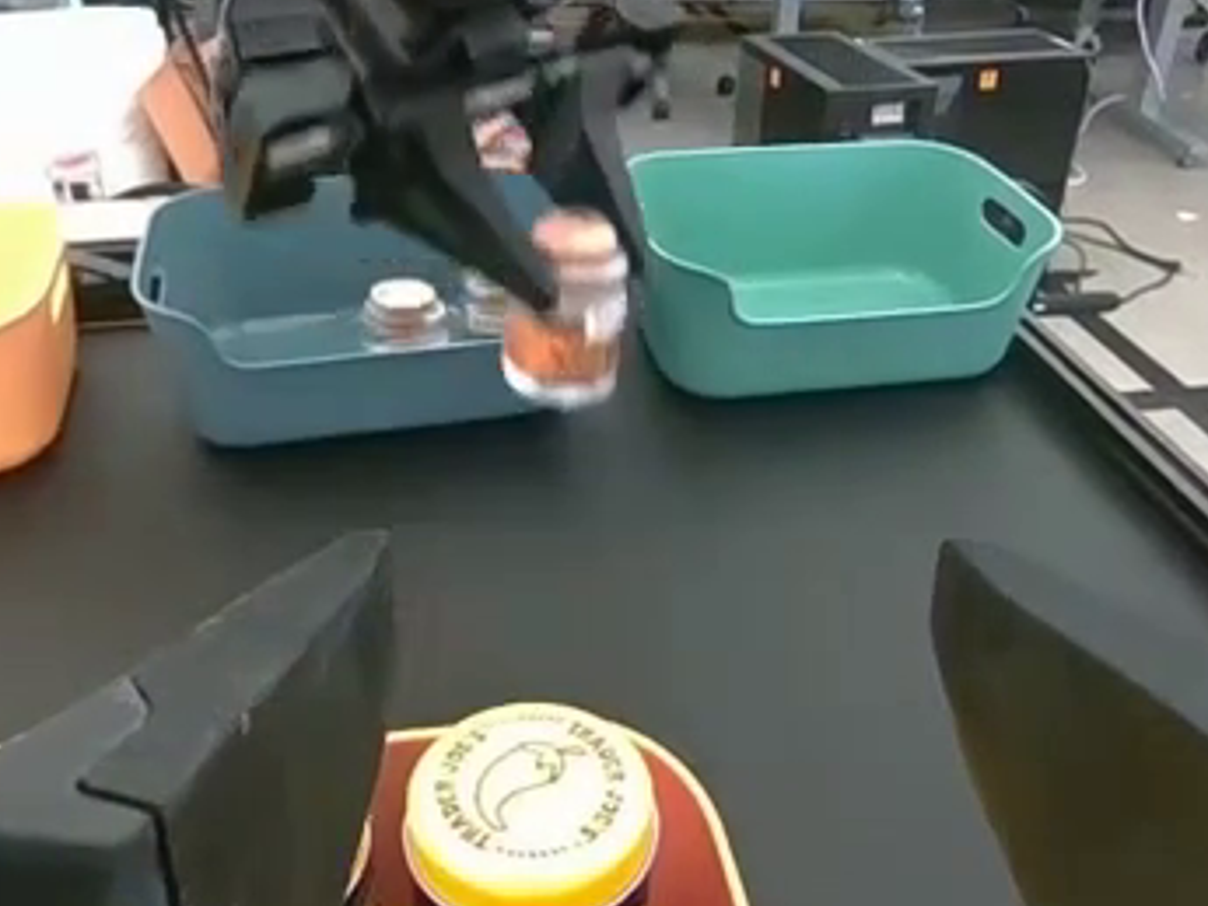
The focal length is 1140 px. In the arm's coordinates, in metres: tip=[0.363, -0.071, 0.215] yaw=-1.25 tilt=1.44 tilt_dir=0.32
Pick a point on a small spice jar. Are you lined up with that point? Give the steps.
Small spice jar: at (533, 820)
Where the gripper would land, going straight down: below the image
Error right in the image ~ -0.019 m
Error up in the image ~ 0.063 m
Image right, in the arm's axes = (cos(yaw), sin(yaw)) = (cos(-1.25), sin(-1.25)) = (0.315, -0.949)
Image up, in the arm's axes = (-sin(yaw), cos(yaw)) = (0.949, 0.315)
Move = error right * image right + error up * image up = -0.019 * (0.315, -0.949) + 0.063 * (0.949, 0.315) = (0.054, 0.038) m
Target = tip + move = (0.363, -0.071) + (0.054, 0.038) = (0.417, -0.033) m
Distance to move = sqrt(0.054**2 + 0.038**2) = 0.066 m
Lined up (within 0.02 m)? 0.066 >= 0.02, so no
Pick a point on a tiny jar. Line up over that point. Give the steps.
Tiny jar: at (565, 344)
Where the gripper would land, going straight down: below the image
Error right in the image ~ -0.013 m
Error up in the image ~ 0.267 m
Image right, in the arm's axes = (cos(yaw), sin(yaw)) = (cos(-1.25), sin(-1.25)) = (0.315, -0.949)
Image up, in the arm's axes = (-sin(yaw), cos(yaw)) = (0.949, 0.315)
Move = error right * image right + error up * image up = -0.013 * (0.315, -0.949) + 0.267 * (0.949, 0.315) = (0.249, 0.096) m
Target = tip + move = (0.363, -0.071) + (0.249, 0.096) = (0.612, 0.025) m
Distance to move = sqrt(0.249**2 + 0.096**2) = 0.267 m
Lined up already (within 0.02 m)? 0.267 >= 0.02, so no
